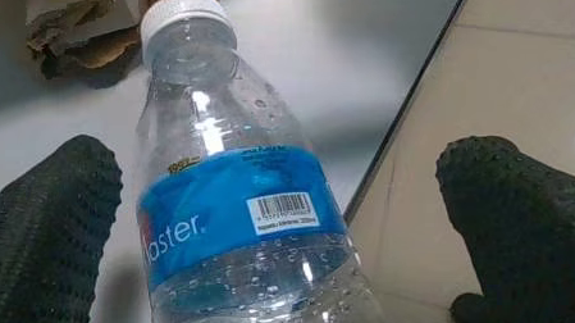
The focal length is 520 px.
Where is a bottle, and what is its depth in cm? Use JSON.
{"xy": [243, 249], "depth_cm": 10.1}
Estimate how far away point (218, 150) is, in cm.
11.5
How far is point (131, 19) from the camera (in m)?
0.17
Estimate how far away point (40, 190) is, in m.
0.07
